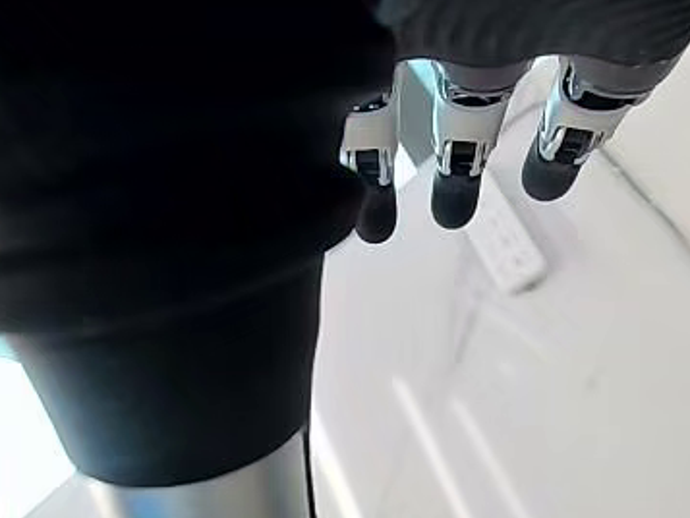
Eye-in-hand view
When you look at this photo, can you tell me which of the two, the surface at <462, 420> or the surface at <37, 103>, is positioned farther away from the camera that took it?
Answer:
The surface at <462, 420>
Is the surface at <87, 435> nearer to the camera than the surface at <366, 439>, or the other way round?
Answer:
The surface at <87, 435>
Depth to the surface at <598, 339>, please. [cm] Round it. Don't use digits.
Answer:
Seventy-three centimetres
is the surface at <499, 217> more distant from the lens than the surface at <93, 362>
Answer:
Yes
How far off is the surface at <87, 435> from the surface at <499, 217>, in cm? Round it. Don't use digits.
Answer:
Eighty-six centimetres
